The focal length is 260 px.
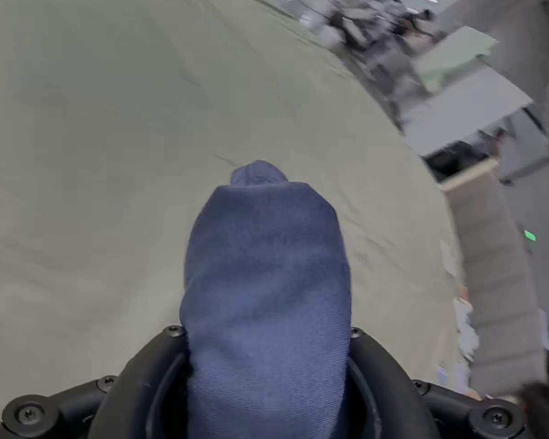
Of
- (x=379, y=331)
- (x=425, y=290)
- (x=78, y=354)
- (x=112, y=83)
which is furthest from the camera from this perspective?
(x=425, y=290)

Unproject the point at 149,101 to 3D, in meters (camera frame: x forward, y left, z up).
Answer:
(0.244, 0.138, 0.130)

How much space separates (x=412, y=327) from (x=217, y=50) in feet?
1.970

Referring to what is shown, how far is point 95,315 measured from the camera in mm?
149

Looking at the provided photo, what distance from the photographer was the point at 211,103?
0.301m

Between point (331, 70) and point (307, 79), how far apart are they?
0.181 m

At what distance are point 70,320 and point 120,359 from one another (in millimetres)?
45

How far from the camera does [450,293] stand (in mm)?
614

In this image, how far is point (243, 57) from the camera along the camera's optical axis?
1.263 feet

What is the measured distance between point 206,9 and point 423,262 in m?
0.721

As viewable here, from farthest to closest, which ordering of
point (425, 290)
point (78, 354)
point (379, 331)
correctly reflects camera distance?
point (425, 290) > point (379, 331) > point (78, 354)

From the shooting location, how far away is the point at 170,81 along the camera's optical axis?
0.271 m

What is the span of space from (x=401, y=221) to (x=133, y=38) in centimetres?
59.6

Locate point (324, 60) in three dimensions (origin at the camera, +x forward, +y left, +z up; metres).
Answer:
(0.627, -0.145, 0.446)

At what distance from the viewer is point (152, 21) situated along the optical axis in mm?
284

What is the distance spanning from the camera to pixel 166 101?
0.841 feet

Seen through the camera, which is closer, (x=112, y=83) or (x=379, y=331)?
(x=112, y=83)

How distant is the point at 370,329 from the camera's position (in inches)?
13.41

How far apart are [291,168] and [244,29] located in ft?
1.098

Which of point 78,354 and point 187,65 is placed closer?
point 78,354

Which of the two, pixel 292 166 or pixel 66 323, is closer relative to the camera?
pixel 66 323

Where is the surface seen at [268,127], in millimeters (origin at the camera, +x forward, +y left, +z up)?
(353, 8, 131)

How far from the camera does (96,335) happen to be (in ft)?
0.471
